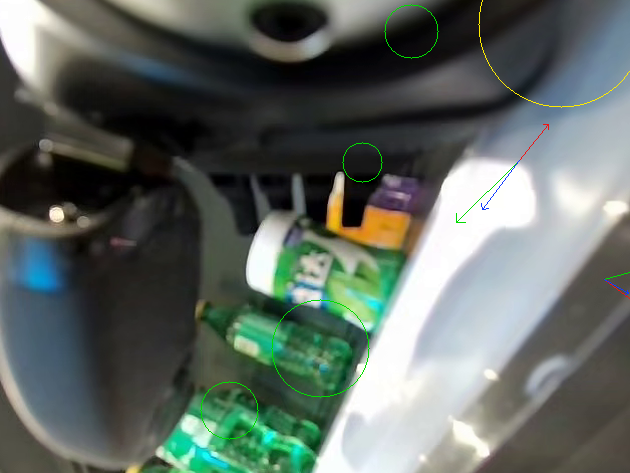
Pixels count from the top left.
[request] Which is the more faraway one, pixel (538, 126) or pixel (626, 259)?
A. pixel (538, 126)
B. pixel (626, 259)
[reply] B
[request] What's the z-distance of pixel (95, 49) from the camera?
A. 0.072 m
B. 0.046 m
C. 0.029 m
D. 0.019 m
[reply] B
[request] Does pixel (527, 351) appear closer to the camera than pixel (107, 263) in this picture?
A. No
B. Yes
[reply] A
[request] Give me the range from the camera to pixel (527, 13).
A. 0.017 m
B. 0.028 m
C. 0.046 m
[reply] C
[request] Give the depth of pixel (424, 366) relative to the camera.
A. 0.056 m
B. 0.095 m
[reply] B
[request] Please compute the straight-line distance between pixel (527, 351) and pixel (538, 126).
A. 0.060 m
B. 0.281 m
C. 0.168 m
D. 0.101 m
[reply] D
